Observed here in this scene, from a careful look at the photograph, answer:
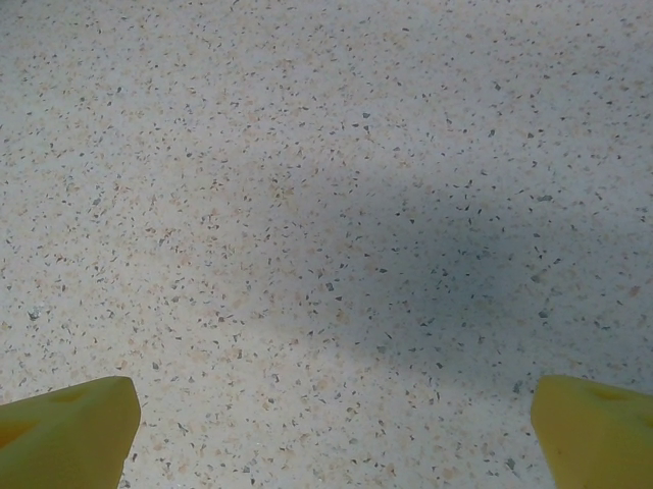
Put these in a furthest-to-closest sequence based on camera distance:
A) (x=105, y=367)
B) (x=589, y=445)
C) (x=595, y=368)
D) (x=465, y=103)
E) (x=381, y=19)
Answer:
(x=381, y=19) > (x=465, y=103) > (x=105, y=367) > (x=595, y=368) > (x=589, y=445)

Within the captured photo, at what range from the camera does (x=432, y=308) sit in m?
0.194

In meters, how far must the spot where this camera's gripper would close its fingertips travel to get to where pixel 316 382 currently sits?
0.101

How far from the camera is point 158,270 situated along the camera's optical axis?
0.220 metres

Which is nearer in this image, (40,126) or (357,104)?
(357,104)

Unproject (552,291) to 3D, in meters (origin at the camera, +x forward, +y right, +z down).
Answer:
(0.189, 0.107, 0.021)

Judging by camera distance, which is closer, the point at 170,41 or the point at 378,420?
the point at 378,420

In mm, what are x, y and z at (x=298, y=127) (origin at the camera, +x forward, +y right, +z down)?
(239, -18, -72)

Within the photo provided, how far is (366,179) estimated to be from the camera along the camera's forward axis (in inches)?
8.72

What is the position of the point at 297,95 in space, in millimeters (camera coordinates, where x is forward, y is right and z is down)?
(247, -19, -95)

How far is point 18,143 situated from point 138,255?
13.0 centimetres

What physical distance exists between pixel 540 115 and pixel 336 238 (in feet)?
0.438

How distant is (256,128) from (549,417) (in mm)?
211

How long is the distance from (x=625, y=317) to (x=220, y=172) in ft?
0.725

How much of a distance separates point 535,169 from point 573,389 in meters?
0.161

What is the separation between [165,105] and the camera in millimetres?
258

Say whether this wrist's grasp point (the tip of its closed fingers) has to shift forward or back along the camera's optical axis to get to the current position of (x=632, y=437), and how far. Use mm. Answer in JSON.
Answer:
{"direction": "back", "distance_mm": 29}

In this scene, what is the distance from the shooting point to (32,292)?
0.225 m

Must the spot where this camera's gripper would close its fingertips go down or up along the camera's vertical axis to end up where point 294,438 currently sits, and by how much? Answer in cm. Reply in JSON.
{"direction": "down", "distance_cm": 5.3}

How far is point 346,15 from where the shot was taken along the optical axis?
0.864ft

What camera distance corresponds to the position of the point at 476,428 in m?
0.175

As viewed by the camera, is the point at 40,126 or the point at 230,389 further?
the point at 40,126

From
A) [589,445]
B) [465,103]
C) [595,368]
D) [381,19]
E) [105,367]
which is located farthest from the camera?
[381,19]

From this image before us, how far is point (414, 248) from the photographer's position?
20.5 cm

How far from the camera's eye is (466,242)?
0.202 m

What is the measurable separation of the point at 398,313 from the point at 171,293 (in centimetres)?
12.0

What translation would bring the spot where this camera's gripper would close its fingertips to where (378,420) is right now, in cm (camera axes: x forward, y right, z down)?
(8.8, 2.1, 4.4)
